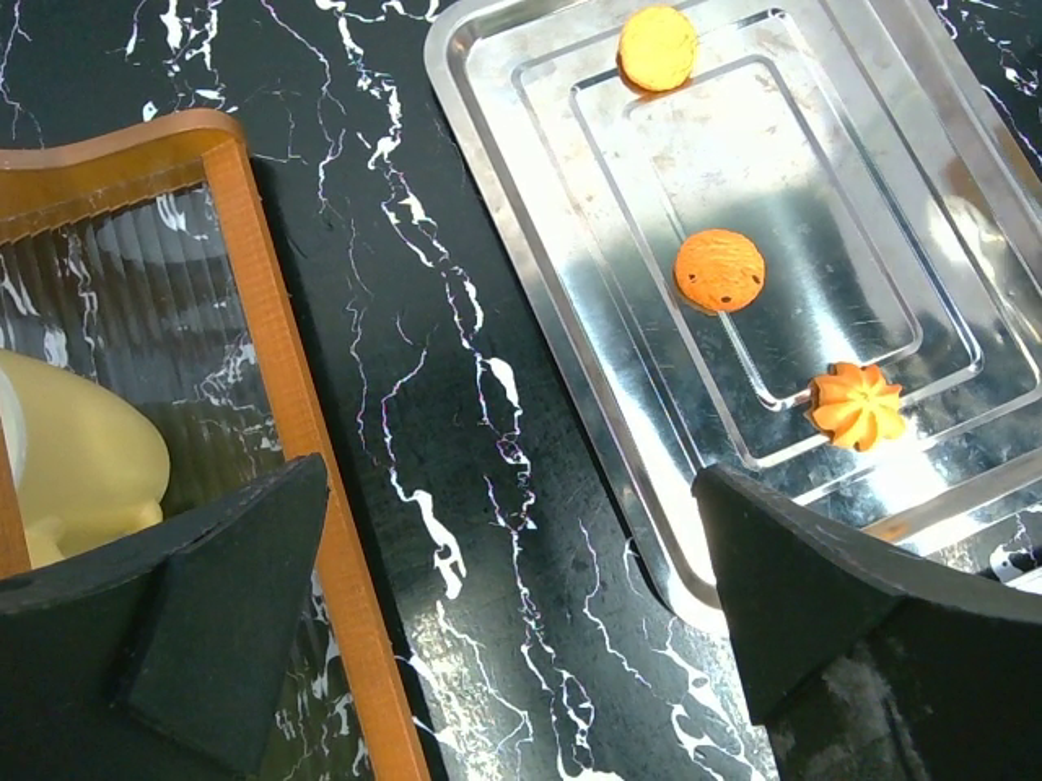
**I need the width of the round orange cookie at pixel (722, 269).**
Somewhere near 4.4 cm.

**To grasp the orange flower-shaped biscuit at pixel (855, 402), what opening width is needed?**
It's about 3.7 cm across.

